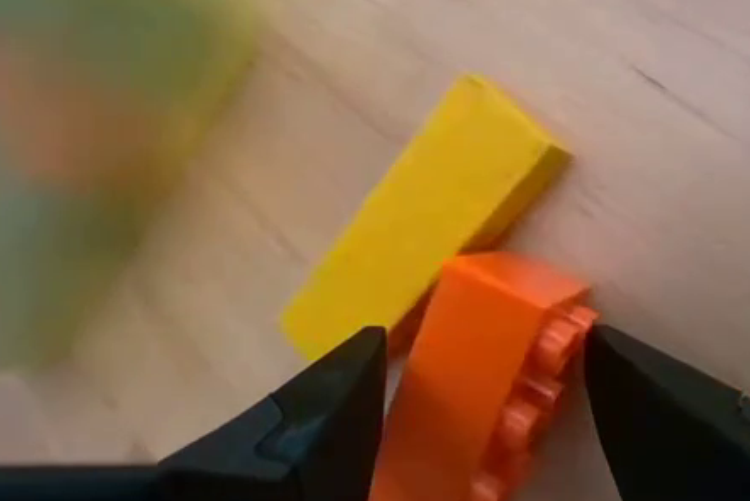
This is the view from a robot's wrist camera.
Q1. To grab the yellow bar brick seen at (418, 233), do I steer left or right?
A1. left

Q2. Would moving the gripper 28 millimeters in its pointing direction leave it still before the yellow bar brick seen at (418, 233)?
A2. No.

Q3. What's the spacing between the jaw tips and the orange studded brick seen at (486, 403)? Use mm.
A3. 16

